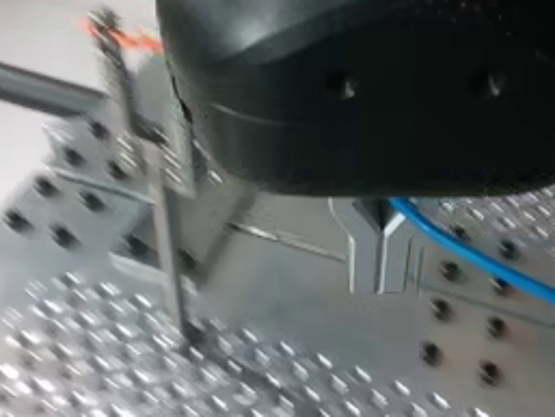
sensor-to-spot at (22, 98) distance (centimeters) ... 53
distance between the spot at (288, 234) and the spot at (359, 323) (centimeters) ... 7
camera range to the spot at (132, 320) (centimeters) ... 34
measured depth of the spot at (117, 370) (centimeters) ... 32
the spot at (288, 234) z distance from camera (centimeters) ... 39
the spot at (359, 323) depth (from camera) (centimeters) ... 35
